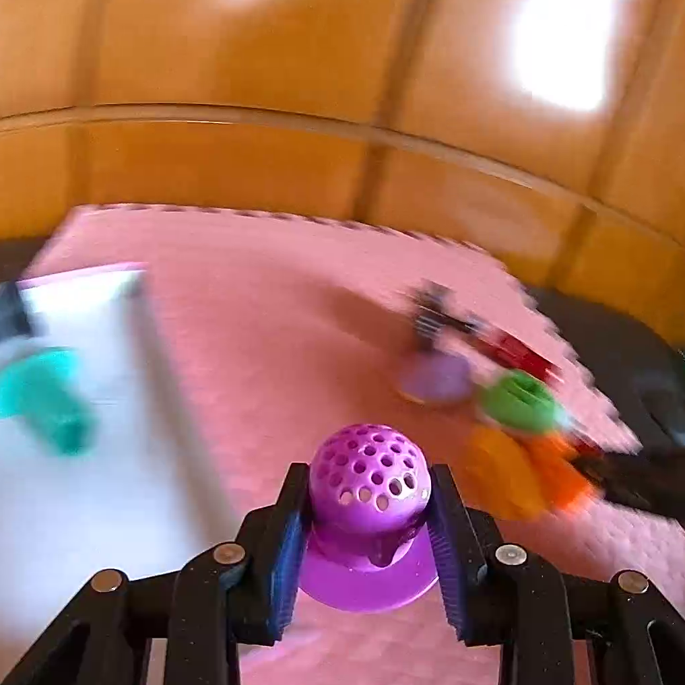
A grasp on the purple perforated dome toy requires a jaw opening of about 1 in.
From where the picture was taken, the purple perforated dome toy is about 4 in away.
